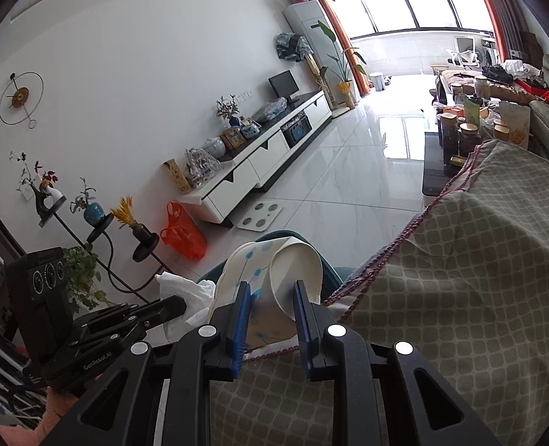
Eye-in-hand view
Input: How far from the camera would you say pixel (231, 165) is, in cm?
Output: 158.8 cm
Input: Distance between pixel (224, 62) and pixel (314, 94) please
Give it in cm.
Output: 110.4 cm
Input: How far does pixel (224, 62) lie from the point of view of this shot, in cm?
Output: 174.2 cm
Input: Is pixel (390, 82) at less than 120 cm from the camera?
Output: no
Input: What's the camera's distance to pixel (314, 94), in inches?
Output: 90.9 in
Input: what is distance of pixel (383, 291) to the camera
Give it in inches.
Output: 5.1 in
